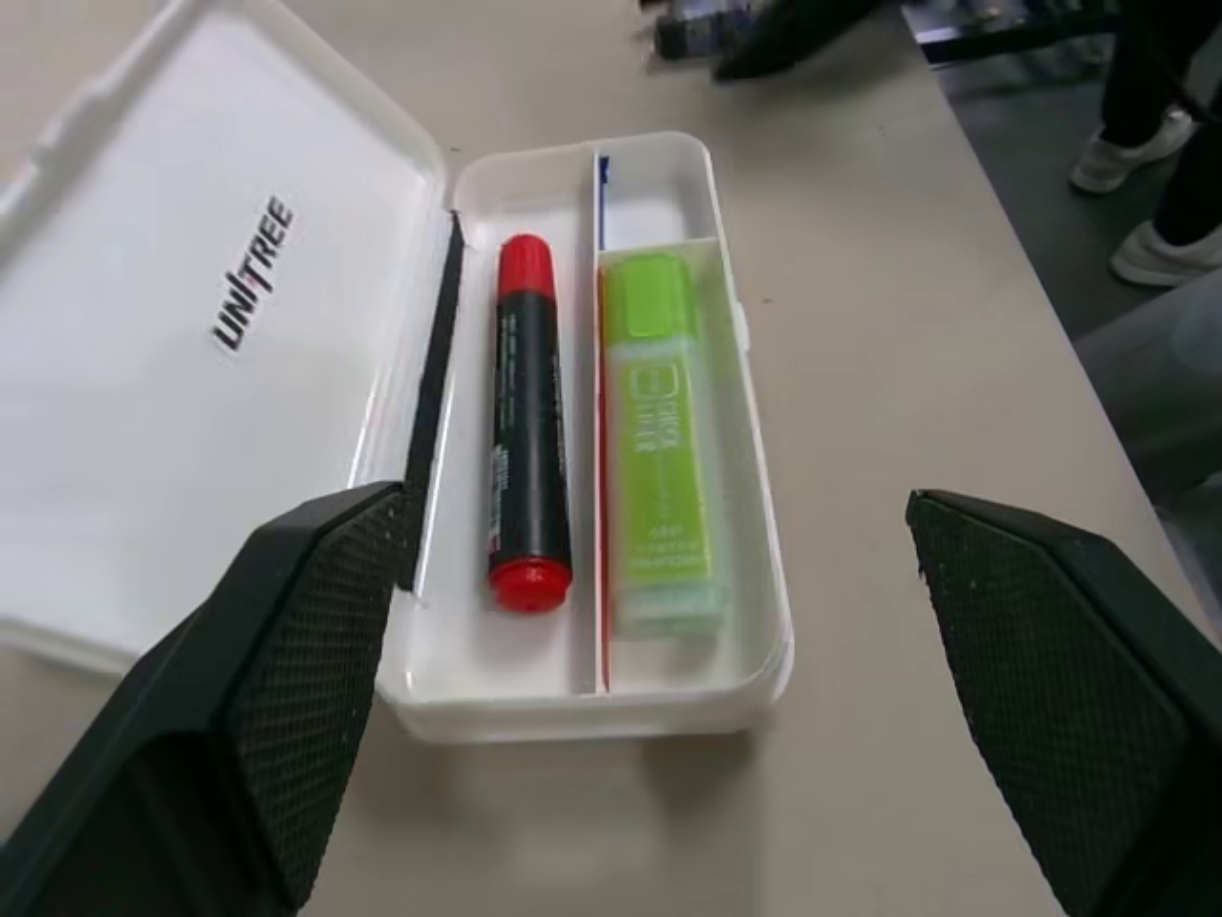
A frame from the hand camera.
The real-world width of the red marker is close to 17 mm.
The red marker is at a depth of 182 mm.
